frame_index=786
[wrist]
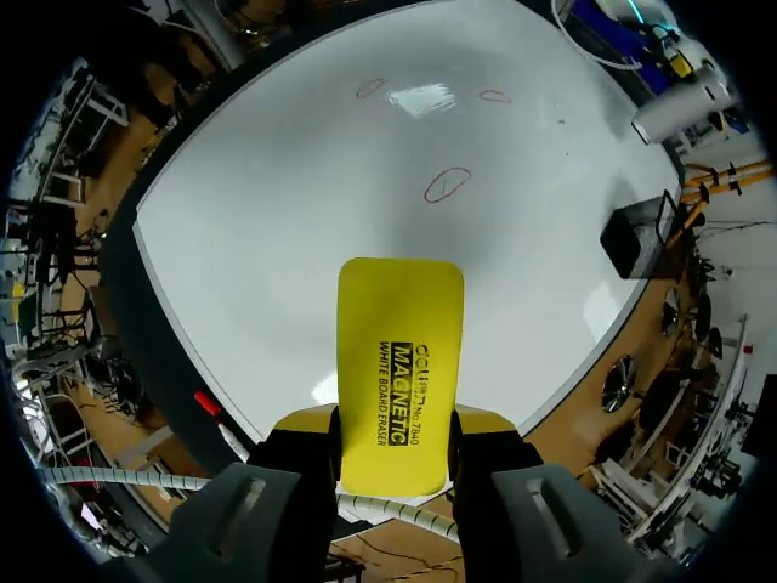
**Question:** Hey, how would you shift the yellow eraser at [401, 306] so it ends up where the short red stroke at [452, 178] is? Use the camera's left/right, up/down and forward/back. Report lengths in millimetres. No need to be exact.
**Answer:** 55 millimetres to the right, then 122 millimetres up, then 146 millimetres forward.

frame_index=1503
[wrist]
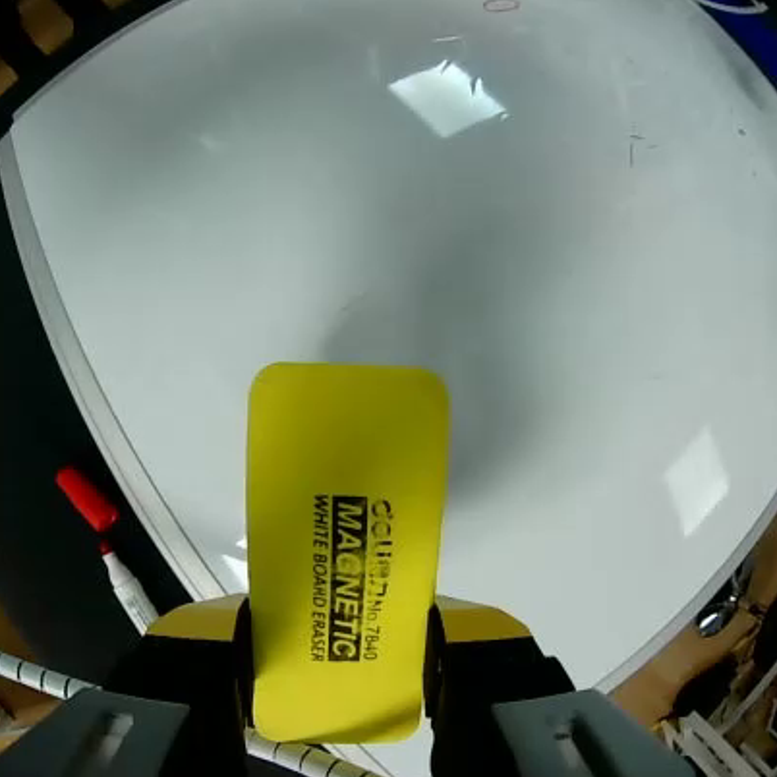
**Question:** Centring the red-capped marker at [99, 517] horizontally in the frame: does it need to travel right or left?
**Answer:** Right.

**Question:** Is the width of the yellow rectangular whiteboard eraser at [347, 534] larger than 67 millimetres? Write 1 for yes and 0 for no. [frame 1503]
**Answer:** 0

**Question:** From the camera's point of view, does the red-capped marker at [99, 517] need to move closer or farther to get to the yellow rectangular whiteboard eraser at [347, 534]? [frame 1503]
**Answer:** Closer.

